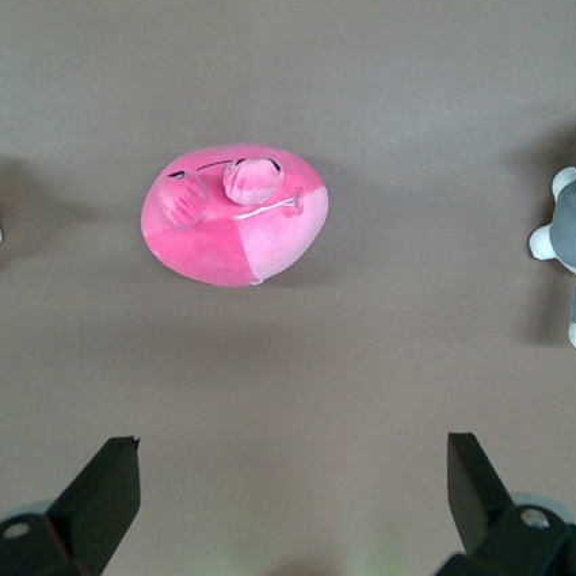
Question: How far left/right must the TCP travel to sit in line with the pink toy at 233,213?
Answer: Left 70 millimetres

Question: How much reach is still needed along the approach axis to get level with the pink toy at 233,213?
Answer: 313 millimetres

Question: As seen by the hand camera, should the hand move up or down to line up on the pink toy at 233,213?
Answer: Up

